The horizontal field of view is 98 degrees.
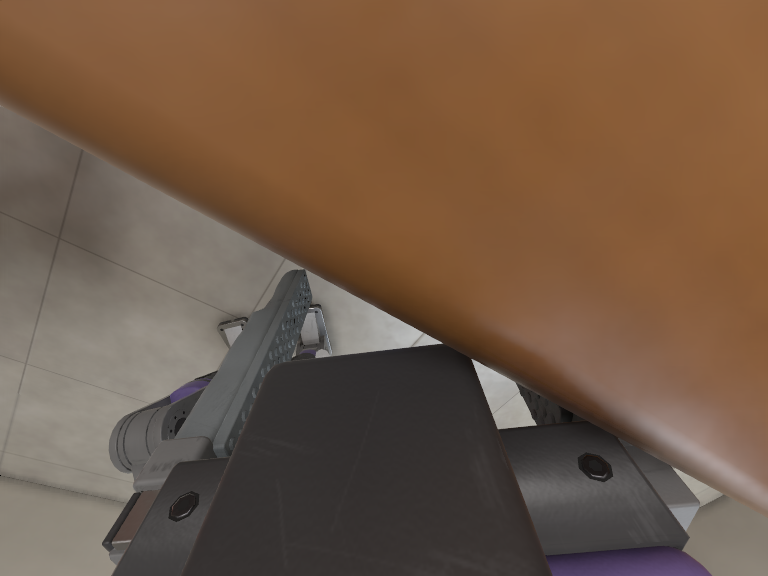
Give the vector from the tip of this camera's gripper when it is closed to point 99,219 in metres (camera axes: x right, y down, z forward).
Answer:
(-0.642, -0.147, 0.582)

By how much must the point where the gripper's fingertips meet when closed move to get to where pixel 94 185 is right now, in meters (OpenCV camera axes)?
(-0.621, -0.212, 0.546)

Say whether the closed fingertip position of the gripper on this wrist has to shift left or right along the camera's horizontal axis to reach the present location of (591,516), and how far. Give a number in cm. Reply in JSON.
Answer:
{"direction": "right", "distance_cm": 2.9}

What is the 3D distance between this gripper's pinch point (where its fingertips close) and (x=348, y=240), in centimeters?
14.3

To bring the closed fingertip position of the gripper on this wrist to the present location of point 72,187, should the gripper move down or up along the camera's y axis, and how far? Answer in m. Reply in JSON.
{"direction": "up", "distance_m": 0.208}

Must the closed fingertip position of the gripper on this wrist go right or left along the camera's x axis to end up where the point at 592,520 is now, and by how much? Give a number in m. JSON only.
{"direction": "right", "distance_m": 0.028}

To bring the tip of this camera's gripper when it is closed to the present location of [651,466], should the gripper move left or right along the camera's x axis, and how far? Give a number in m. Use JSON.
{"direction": "right", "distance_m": 0.049}

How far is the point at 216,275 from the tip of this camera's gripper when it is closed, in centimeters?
79.8

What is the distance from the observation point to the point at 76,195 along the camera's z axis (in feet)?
2.367

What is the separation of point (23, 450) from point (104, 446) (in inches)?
9.97

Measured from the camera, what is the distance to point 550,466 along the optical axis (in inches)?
2.11

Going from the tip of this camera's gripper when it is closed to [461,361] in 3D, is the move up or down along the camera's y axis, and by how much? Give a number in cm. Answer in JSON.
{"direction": "down", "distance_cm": 1.7}

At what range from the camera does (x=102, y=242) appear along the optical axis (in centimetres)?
77.8

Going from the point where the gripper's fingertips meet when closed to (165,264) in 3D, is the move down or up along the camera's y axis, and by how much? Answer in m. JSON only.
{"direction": "up", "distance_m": 0.050}

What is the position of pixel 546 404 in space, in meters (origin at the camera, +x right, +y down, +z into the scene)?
(0.040, 0.029, 0.082)

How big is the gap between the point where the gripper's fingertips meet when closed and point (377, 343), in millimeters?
848

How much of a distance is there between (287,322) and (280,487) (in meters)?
0.101

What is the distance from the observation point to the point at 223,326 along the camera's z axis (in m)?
0.895

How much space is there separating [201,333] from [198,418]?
96.6 cm

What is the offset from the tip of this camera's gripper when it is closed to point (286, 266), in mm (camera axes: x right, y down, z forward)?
(-248, -47, 678)
